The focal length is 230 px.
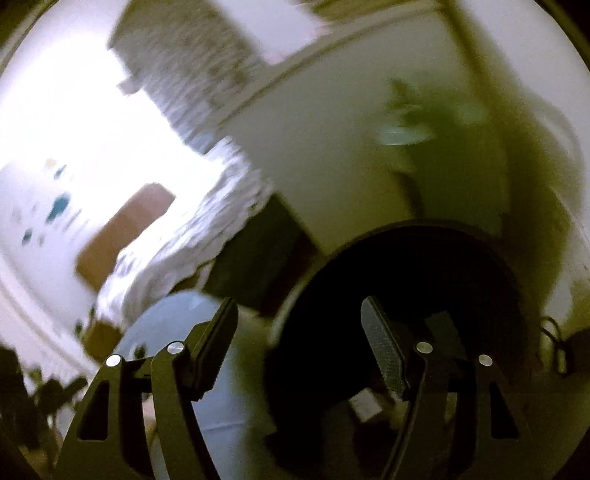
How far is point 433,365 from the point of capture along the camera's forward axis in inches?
2.20

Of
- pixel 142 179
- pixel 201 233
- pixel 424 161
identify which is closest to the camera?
pixel 424 161

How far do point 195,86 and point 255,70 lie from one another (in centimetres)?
61.2

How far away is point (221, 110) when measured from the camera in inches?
18.27

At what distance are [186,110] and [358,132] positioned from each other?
79.34 inches

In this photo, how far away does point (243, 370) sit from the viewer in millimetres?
173

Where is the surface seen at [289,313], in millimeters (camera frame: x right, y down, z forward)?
(-7, 87, 262)

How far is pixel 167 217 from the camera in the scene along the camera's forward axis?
2.141 metres

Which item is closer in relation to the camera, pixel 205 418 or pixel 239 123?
pixel 205 418

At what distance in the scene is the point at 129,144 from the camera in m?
2.142

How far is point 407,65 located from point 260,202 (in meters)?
0.767

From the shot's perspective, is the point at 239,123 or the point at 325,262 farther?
the point at 239,123

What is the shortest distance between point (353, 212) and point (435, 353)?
546 mm

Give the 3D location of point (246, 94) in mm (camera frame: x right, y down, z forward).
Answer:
(-106, -318, 420)

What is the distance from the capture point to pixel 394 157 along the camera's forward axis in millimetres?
268

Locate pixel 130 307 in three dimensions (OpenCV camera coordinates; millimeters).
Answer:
(-554, 221, 596)

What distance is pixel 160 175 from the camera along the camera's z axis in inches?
99.26

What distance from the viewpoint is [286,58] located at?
1.126 ft

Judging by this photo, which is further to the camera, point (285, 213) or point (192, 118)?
point (192, 118)

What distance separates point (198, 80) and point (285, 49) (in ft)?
2.673

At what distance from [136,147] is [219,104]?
1446mm

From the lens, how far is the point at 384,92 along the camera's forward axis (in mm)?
344

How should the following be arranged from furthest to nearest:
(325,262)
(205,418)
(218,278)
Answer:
(218,278) → (325,262) → (205,418)
